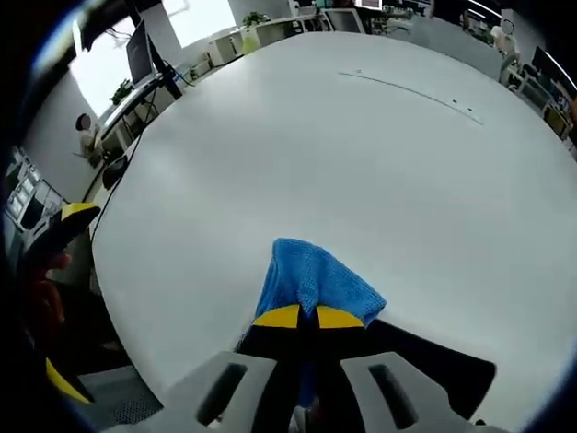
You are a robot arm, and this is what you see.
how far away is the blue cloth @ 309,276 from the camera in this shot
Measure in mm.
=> 112 mm
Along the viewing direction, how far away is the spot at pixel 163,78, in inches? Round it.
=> 19 in
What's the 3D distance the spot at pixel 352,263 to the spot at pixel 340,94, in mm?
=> 268 mm
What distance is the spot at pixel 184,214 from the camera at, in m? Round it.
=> 0.20 m
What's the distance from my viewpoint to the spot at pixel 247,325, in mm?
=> 134 mm
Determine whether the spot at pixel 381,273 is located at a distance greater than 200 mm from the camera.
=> no
